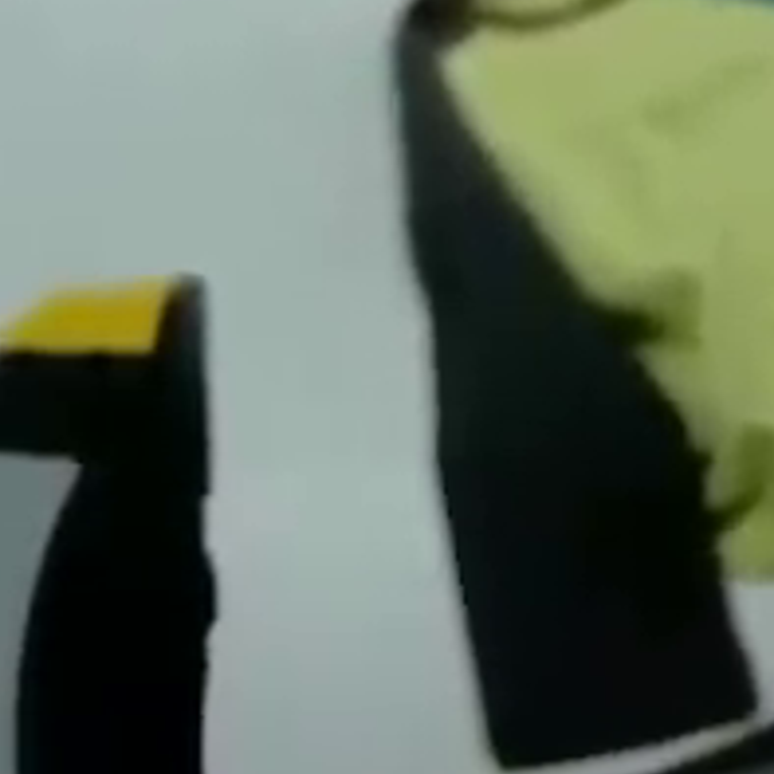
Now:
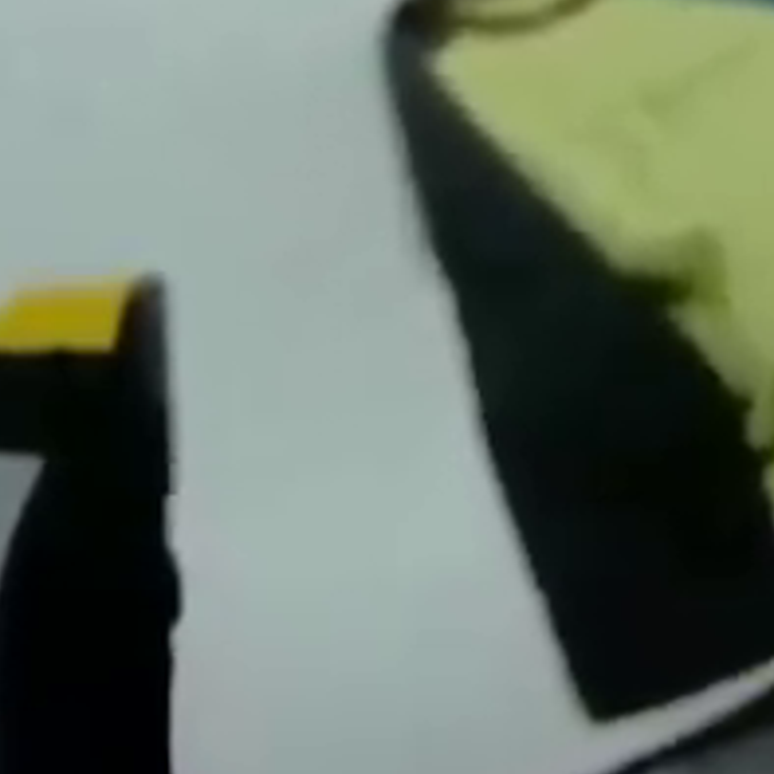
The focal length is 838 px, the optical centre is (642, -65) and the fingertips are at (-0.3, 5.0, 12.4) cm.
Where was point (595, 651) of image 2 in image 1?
[512, 702]
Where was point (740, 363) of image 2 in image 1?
[705, 415]
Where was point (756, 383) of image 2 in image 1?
[719, 438]
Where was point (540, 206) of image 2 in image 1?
[526, 225]
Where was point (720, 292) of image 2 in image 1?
[694, 333]
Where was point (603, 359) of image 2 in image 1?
[565, 397]
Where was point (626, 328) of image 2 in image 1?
[595, 365]
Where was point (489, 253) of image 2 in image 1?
[469, 273]
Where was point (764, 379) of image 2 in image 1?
[728, 435]
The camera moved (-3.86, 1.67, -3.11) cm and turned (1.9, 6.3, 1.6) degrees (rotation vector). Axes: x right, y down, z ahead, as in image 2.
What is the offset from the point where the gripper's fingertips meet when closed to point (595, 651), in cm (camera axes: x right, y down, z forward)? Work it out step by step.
Match in image 1: (512, 702)
Lens distortion: too large to triangulate
Estimated depth ≈ 20.1 cm
Right of the camera ≈ -1.6 cm
Down from the camera ≈ 23.8 cm
From the fingertips = (right, down, depth) - fingertips = (-1.6, 23.8, 20.1) - (-0.3, 5.0, 12.4) = (-1.3, 18.8, 7.7) cm
Would closing now pinch that exact spot? no
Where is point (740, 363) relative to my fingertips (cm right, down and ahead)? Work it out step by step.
Match in image 1: (705, 415)
Lens distortion: large, but it mostly cancels out here
With the camera's turn undone = (705, 415) rotated by (-1.9, -6.3, -1.6) degrees = (627, 450)
Disparity in x = 627 - 740 = -113 px
Pixels from centre = 627 - 642 = -15 px
Depth = (focal length × move right - pixels from centre × move ahead) / disparity = (838 × (-3.86) - (-15) × (-3.11)) / (-113) = (-3234.68 - 46.65) / (-113) = -3281.33 / (-113) = 29.0 cm
Right of the camera ≈ 3.8 cm
Down from the camera ≈ 16.5 cm
From the fingertips = (right, down, depth) - fingertips = (3.8, 16.5, 29.0) - (-0.3, 5.0, 12.4) = (4.1, 11.5, 16.6) cm
Would closing now pinch that exact spot? no
